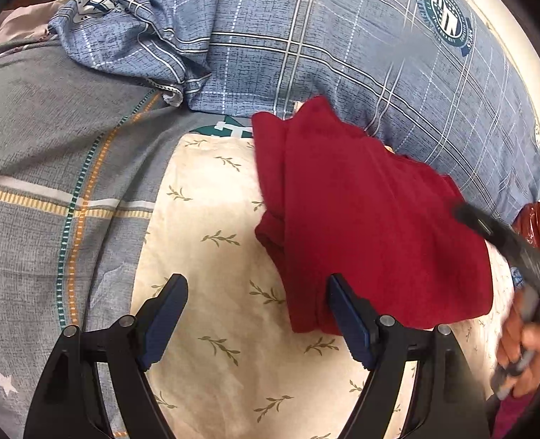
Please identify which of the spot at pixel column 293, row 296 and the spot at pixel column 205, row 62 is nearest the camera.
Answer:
The spot at pixel column 293, row 296
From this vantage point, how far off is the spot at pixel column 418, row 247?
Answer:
About 16.6 cm
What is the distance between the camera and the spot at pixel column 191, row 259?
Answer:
About 13.9 cm
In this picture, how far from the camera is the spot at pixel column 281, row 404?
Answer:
About 9.9 cm
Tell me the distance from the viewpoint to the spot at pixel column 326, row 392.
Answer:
About 10.7 cm
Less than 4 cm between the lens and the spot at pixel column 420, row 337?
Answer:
No
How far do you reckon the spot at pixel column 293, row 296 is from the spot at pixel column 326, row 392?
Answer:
About 7.3 cm
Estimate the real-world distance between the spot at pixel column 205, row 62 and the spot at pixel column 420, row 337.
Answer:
About 30.3 cm
